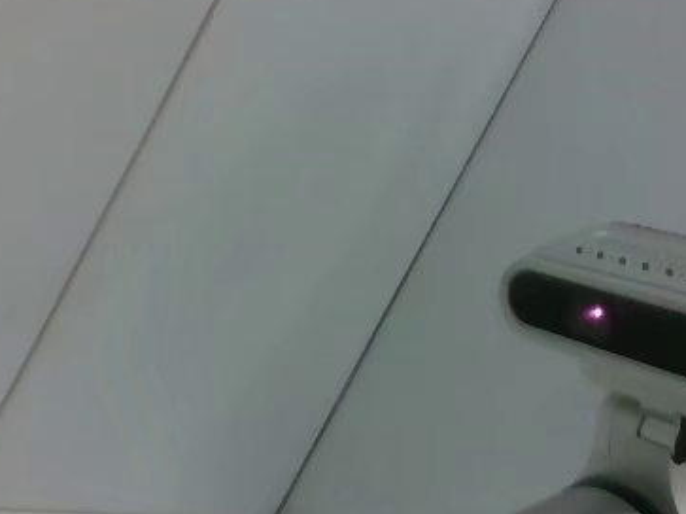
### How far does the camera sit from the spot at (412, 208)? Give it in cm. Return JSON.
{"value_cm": 91.3}

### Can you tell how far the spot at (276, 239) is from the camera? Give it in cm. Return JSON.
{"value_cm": 77.3}

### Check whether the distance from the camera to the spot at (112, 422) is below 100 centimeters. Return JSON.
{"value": true}

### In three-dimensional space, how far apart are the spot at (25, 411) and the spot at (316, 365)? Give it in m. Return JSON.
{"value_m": 0.303}

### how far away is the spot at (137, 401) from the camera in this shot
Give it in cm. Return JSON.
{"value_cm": 71.9}

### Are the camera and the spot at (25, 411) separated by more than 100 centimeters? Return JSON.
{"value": false}

